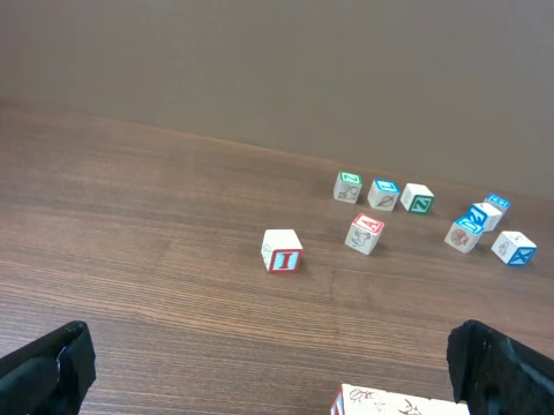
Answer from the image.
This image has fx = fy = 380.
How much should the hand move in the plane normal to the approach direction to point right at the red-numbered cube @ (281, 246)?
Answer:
right 0.1 in and down 4.5 in
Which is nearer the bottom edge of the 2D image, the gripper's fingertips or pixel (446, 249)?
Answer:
the gripper's fingertips
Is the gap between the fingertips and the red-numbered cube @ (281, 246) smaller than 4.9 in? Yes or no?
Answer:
no
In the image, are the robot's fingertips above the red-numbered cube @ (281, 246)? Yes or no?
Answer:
no
